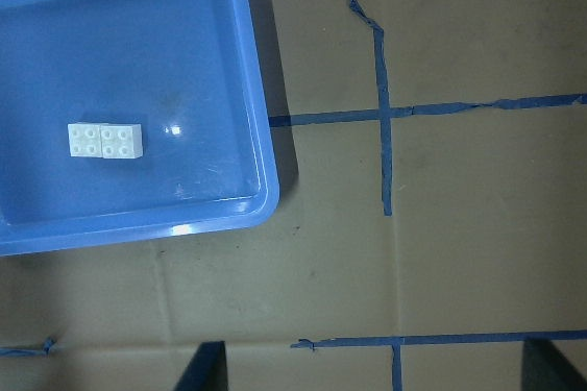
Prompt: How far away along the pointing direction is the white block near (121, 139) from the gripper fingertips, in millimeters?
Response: 317 millimeters

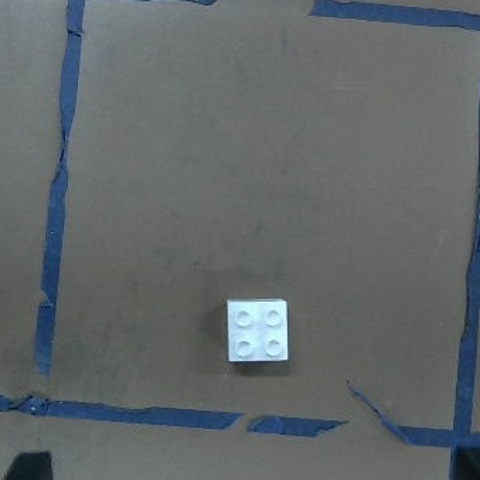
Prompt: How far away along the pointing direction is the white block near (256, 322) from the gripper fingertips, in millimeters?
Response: 189 millimeters

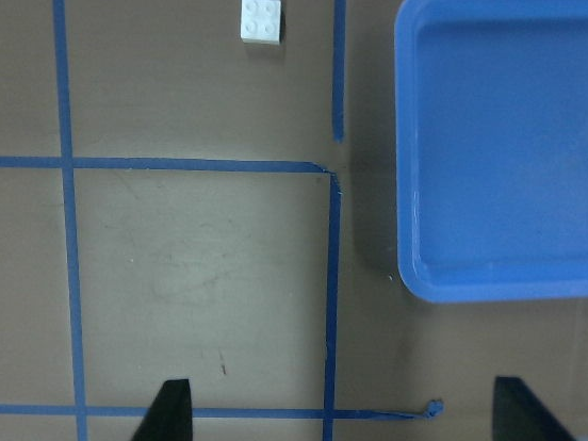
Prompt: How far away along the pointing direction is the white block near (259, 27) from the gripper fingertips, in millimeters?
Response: 275 millimeters

